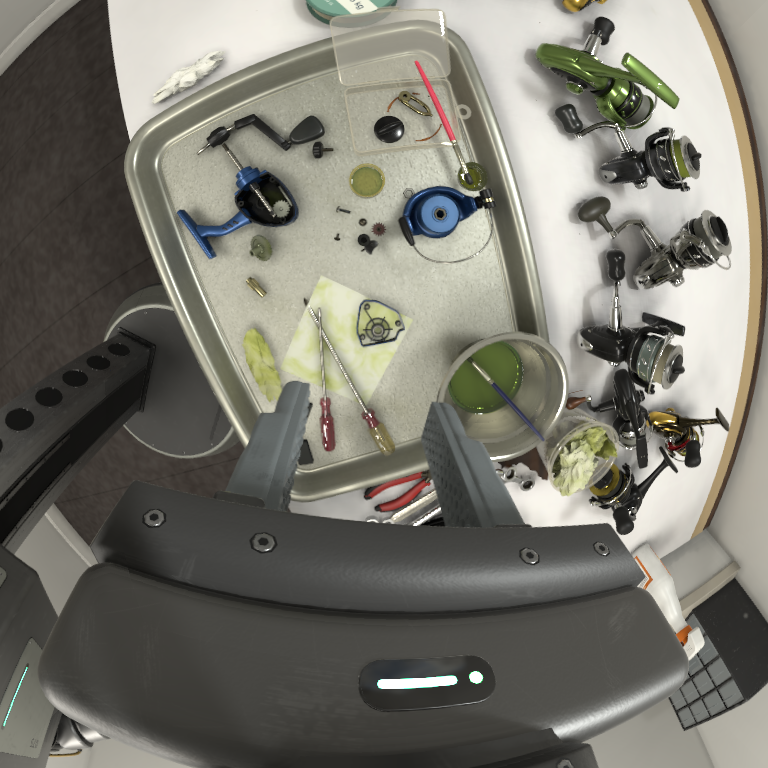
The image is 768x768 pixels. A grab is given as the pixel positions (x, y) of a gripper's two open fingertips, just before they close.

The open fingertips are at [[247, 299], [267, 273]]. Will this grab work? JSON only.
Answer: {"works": true}

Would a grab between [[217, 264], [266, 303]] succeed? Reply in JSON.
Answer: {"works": false, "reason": "slips"}

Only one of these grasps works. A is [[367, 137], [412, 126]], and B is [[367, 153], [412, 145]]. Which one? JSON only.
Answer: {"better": "A", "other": "slips"}

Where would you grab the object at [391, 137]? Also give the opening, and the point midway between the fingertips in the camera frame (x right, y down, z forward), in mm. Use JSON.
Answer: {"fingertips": [[363, 137], [416, 125]], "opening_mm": 48, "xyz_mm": [5, -218, 252]}

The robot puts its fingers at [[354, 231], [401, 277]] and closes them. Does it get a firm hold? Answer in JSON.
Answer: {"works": false, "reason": "misses"}

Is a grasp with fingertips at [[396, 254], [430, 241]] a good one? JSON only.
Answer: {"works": true}

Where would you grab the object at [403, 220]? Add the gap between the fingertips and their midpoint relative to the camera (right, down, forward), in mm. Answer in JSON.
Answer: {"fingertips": [[393, 248], [426, 232]], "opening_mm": 32, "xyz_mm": [22, -122, 284]}

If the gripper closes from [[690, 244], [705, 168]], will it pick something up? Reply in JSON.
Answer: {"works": false, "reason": "finger_hits_object"}

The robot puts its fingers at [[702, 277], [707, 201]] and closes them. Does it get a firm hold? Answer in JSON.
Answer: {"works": true}

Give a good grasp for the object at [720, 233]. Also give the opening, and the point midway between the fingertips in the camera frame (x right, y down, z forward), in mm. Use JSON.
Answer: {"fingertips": [[689, 275], [692, 197]], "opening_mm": 76, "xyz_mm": [288, -138, 222]}

